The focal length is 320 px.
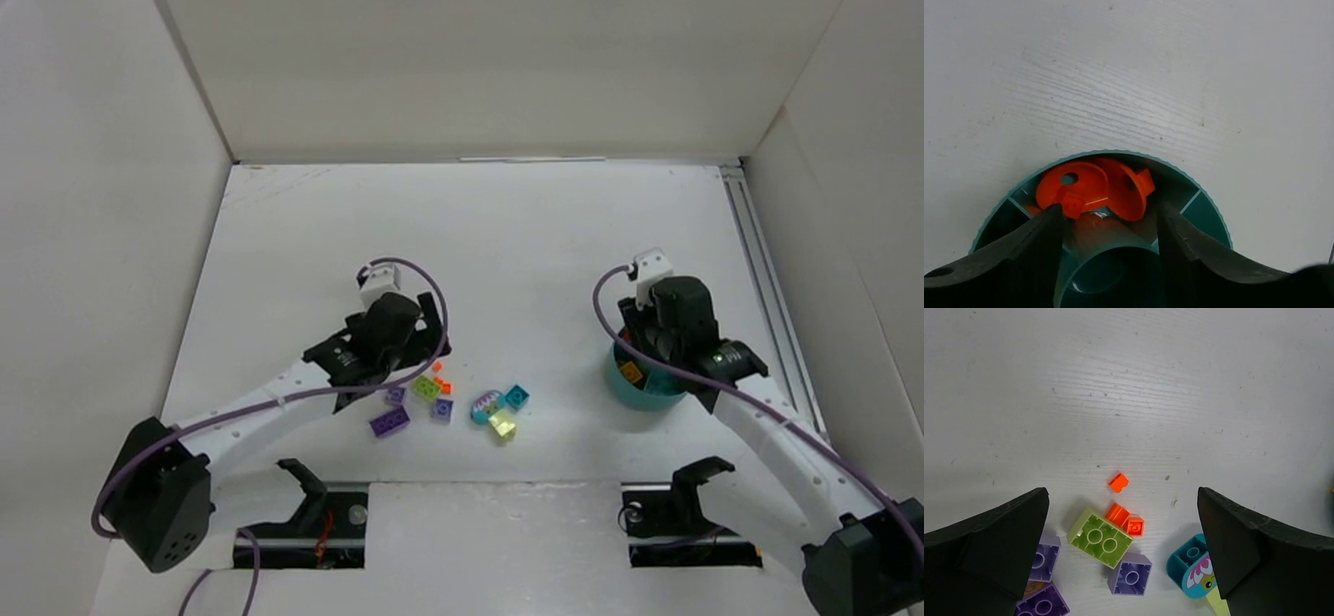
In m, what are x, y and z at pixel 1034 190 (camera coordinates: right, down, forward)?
(-0.058, 0.023, 0.197)

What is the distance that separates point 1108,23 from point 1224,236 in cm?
18.6

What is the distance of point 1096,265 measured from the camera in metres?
0.239

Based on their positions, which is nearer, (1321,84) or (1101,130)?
(1101,130)

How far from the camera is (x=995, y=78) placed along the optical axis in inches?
9.47

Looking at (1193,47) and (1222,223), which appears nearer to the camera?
(1222,223)

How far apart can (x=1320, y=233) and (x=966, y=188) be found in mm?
329

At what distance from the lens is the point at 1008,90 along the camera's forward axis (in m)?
0.243

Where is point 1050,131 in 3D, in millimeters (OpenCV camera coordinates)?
(-61, -17, 251)

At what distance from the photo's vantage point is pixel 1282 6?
312 mm

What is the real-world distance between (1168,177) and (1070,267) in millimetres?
80

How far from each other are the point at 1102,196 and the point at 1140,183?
32mm

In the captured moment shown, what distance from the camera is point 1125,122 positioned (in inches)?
10.54

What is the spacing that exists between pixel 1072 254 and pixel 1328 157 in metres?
0.287

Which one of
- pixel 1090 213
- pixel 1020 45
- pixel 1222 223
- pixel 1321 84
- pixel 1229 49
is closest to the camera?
pixel 1222 223

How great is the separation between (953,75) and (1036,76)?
0.058m

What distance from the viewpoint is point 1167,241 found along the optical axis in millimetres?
113

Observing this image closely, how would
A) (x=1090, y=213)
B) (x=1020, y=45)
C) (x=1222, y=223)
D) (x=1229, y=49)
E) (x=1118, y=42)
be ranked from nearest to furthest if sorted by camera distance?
(x=1222, y=223) → (x=1090, y=213) → (x=1020, y=45) → (x=1118, y=42) → (x=1229, y=49)

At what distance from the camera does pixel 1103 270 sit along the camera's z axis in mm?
240

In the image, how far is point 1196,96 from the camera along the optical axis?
0.939 feet

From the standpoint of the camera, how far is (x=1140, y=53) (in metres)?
0.272

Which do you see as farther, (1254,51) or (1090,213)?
(1254,51)

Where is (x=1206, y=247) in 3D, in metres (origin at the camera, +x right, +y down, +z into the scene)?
(0.022, 0.026, 0.091)
